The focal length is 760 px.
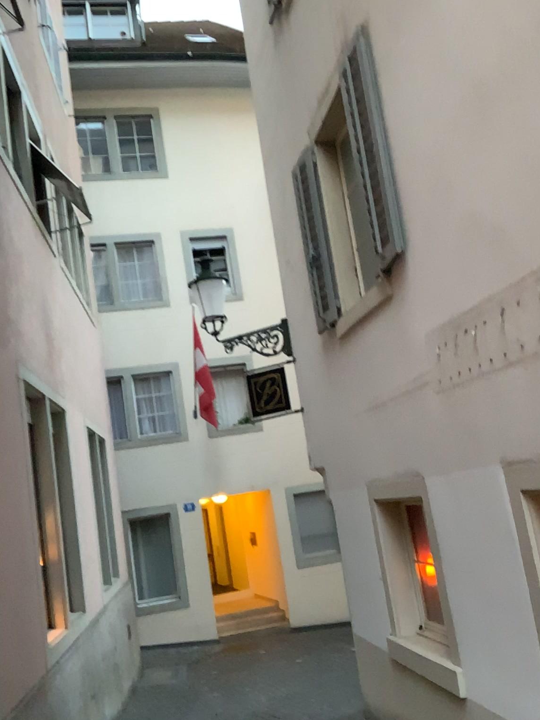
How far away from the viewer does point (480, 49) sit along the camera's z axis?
3526 mm

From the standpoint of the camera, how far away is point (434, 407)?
14.8 feet

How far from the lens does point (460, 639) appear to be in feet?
15.0

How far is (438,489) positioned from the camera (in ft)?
15.2

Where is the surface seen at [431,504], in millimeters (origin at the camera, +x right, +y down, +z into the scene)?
(1018, 909, 4810)

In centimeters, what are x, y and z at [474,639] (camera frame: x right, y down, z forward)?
(118, 161, 440)

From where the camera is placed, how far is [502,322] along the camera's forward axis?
142 inches

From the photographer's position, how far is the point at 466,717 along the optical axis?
4.57 m

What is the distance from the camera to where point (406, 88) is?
4.43 m

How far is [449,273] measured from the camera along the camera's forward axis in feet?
13.6

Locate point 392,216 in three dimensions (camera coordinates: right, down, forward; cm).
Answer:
(77, -91, 480)

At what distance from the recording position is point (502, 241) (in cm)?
354
